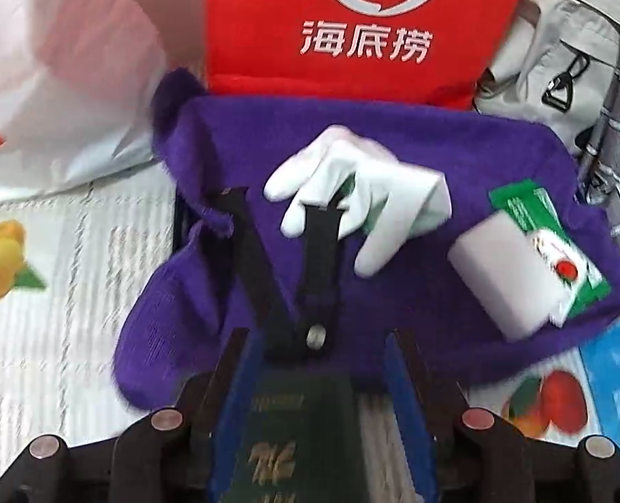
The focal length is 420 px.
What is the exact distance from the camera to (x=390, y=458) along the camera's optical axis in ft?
0.707

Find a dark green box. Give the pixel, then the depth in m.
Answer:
[287,495], 0.146 m

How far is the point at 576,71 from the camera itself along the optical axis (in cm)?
30.6

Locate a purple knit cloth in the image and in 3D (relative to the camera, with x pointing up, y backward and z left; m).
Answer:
[464,169], at (0.069, -0.335, -0.132)

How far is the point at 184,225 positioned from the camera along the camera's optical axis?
0.248m

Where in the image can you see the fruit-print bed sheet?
(9, 361)

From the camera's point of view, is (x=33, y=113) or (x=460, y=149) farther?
(x=460, y=149)

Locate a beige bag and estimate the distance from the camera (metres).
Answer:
(552, 48), 0.302 metres

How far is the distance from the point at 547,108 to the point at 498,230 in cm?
16.6

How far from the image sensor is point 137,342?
0.630 feet

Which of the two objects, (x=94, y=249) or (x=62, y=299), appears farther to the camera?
(x=94, y=249)

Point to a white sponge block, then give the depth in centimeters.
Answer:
[499,265], 25.1 centimeters

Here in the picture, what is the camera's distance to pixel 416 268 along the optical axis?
0.912ft

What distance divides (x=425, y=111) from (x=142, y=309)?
0.851 feet

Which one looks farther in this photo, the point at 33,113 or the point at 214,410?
the point at 33,113

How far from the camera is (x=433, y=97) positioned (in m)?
0.317

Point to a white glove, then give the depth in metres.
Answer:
[363, 184], 0.252 metres

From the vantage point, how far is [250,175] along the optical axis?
0.297 meters

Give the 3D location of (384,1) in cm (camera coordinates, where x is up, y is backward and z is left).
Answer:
(16.6, -23.9, -4.9)

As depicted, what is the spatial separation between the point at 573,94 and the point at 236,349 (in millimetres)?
383

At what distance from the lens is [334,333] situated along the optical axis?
24.5 centimetres

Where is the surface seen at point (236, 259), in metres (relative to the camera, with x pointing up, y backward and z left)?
(-0.005, -0.255, 0.045)

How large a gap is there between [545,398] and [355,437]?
166mm
